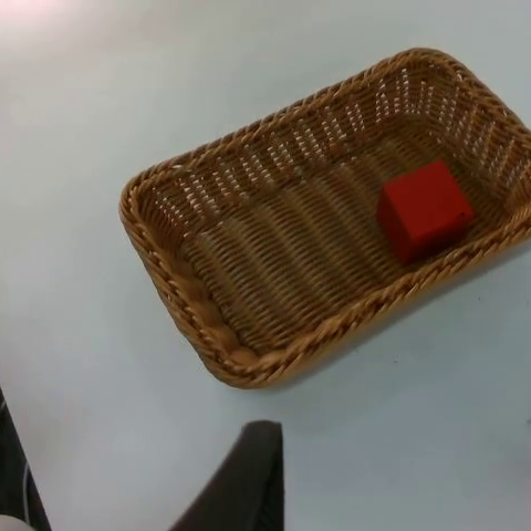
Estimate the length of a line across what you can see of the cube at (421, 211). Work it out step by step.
Physical size ≈ 6.9 cm
Endpoints: (382, 233), (461, 190)
Size in the image = √((461 − 382)² + (233 − 190)²) = 90 px
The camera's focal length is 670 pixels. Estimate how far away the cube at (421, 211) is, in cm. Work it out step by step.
Depth = focal length × physical size ÷ size in the image = 670 × 6.9 ÷ 90 = 51.4 cm
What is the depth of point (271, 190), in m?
0.56
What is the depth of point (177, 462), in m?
0.46
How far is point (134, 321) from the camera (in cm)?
51.6
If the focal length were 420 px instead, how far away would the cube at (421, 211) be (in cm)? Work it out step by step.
Depth = focal length × physical size ÷ size in the image = 420 × 6.9 ÷ 90 = 32.2 cm
